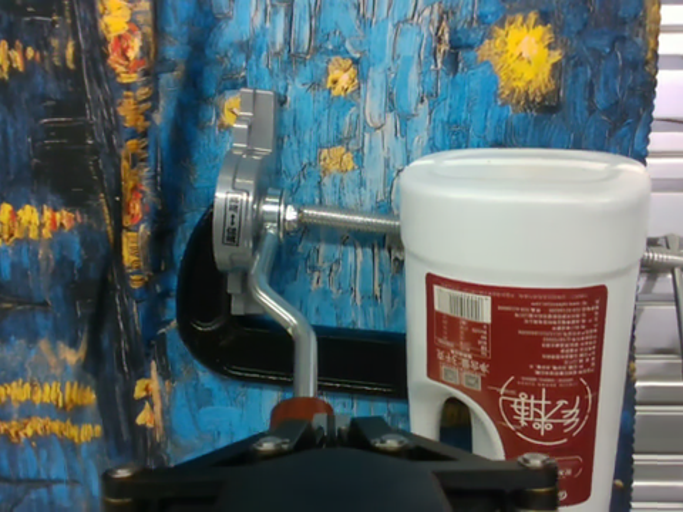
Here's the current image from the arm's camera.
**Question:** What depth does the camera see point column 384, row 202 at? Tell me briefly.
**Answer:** The distance from the camera to point column 384, row 202 is 17.3 inches.

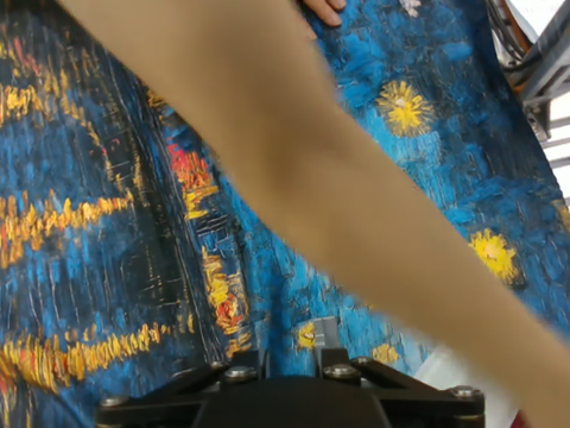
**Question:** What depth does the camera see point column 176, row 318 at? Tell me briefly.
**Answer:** The distance from the camera to point column 176, row 318 is 20.8 inches.

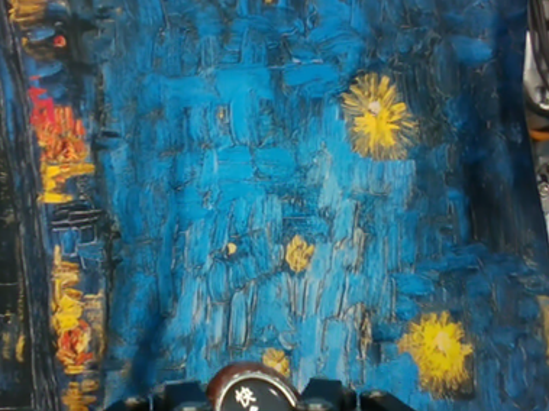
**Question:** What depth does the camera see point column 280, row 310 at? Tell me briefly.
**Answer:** The distance from the camera to point column 280, row 310 is 18.5 inches.

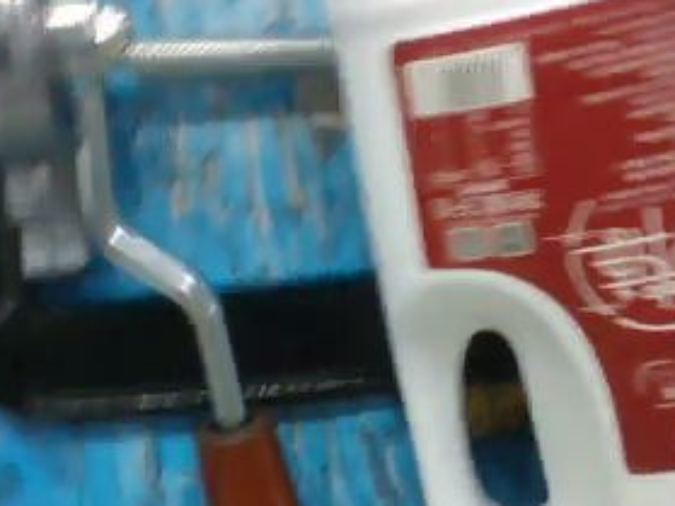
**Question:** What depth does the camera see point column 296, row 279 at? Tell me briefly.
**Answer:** The distance from the camera to point column 296, row 279 is 16.2 inches.

